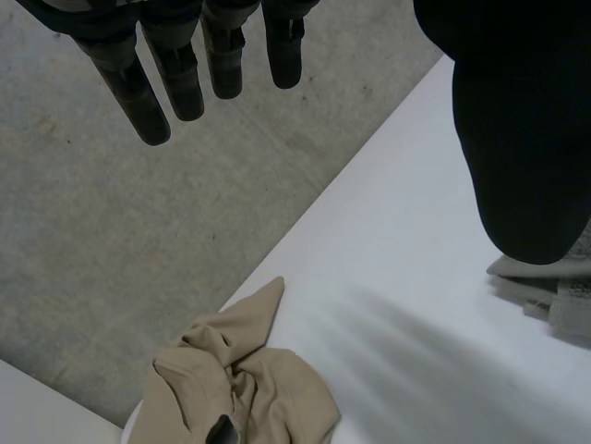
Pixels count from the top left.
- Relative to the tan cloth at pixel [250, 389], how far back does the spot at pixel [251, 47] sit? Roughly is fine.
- 29 centimeters.
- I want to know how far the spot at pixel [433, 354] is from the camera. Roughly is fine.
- 26 centimeters.
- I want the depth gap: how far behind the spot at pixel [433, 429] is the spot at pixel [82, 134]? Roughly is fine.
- 35 centimeters.
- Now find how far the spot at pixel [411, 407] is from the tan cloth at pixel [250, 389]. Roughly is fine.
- 18 centimeters.
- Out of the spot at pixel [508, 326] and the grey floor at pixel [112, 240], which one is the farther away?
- The grey floor at pixel [112, 240].
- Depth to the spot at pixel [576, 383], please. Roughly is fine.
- 19 centimeters.
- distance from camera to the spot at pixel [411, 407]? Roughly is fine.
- 24 centimeters.
